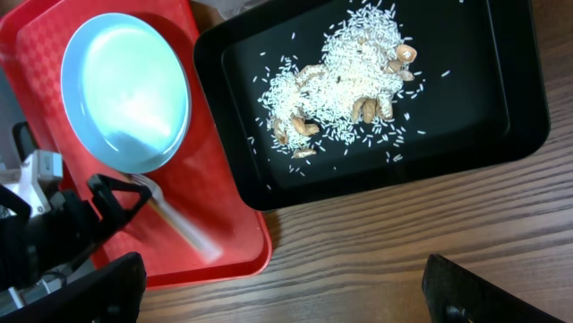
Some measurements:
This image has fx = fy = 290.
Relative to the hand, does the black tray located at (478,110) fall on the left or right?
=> Right.
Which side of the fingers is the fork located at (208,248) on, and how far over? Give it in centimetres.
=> It comes to 10.1 cm to the left.
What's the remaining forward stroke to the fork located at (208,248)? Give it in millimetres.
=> About 228 mm.
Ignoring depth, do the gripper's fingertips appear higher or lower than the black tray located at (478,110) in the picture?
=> The gripper's fingertips are lower in the picture.
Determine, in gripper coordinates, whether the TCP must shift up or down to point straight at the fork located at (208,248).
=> You'd move down.
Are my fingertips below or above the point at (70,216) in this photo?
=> The fingertips appear below the point at (70,216) in the photo.
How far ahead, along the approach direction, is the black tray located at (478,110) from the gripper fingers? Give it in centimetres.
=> Approximately 18.3 cm.
